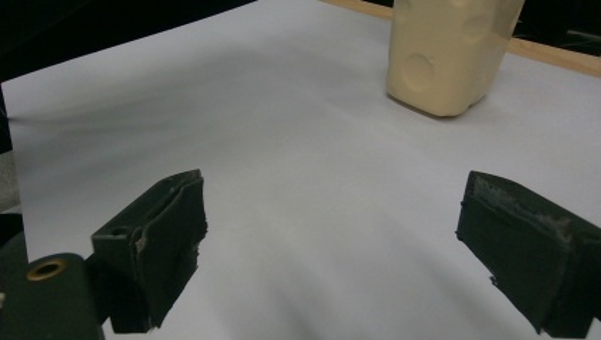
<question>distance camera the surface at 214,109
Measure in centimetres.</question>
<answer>33 centimeters.</answer>
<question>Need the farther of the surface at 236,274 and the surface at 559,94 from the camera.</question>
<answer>The surface at 559,94.</answer>
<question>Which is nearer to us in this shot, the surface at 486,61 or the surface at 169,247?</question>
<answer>The surface at 169,247.</answer>
